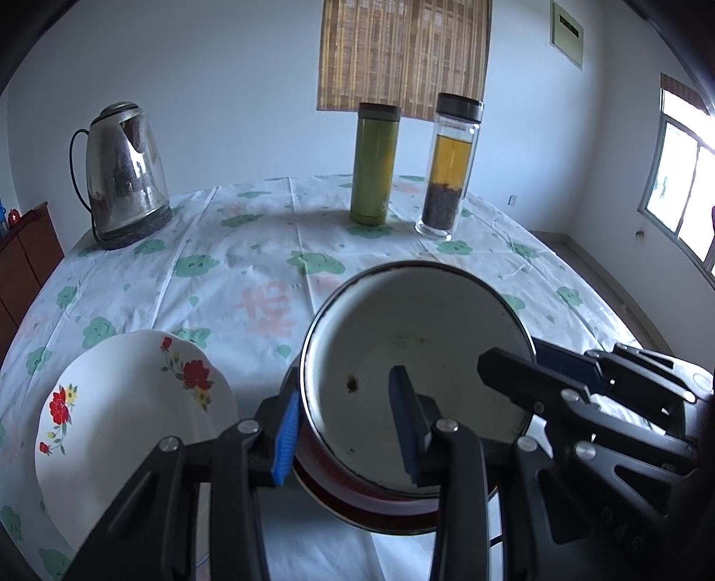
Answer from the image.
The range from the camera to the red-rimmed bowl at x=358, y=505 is 8.8 centimeters.
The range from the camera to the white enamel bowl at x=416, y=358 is 14.9 centimeters.
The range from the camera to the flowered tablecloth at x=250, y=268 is 29.9 centimeters.
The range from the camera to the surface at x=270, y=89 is 114.3 centimeters.
